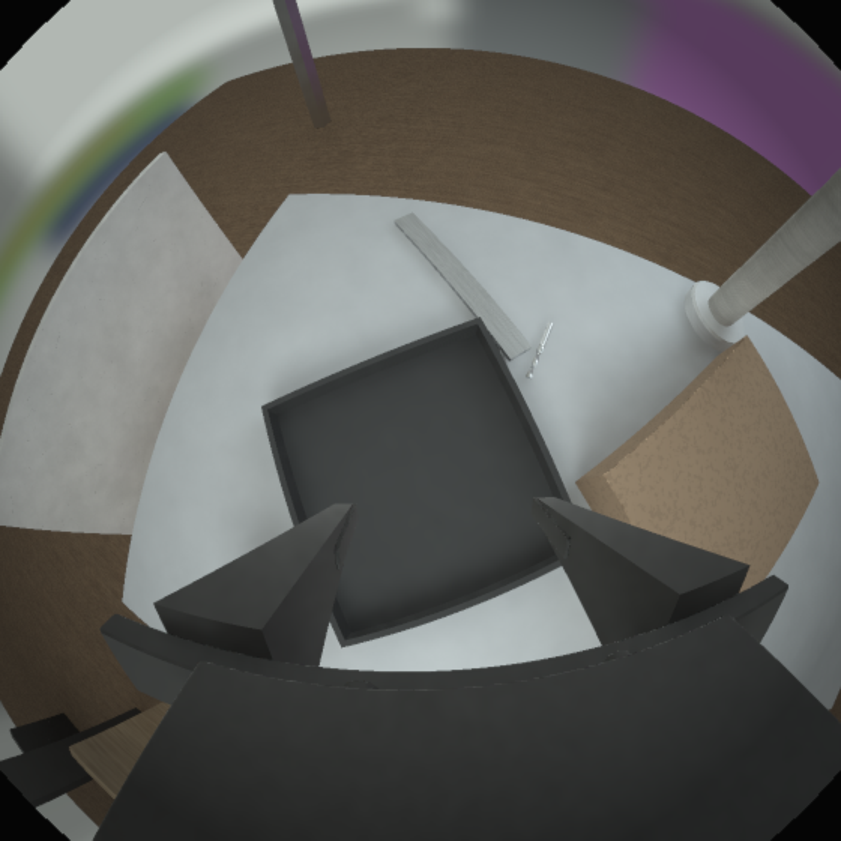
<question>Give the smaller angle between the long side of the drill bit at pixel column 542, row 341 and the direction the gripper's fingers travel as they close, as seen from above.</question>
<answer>Approximately 61 deg.</answer>
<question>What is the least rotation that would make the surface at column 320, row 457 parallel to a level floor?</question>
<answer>Approximately 0 deg.</answer>
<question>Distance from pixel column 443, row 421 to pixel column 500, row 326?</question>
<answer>Approximately 103mm.</answer>
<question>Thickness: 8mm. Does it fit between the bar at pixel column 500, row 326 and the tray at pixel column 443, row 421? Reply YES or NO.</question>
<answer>NO.</answer>
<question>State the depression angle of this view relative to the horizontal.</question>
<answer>Approximately 74 deg.</answer>
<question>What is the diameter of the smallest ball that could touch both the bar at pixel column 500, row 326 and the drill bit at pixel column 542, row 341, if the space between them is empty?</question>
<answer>Approximately 5mm.</answer>
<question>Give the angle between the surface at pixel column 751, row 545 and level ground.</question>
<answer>Approximately 0 deg.</answer>
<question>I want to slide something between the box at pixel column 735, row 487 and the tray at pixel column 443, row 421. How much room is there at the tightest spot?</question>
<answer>Approximately 18mm.</answer>
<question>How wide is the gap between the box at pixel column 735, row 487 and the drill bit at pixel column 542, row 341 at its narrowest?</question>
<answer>Approximately 94mm.</answer>
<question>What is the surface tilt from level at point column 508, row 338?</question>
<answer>Approximately 1 deg.</answer>
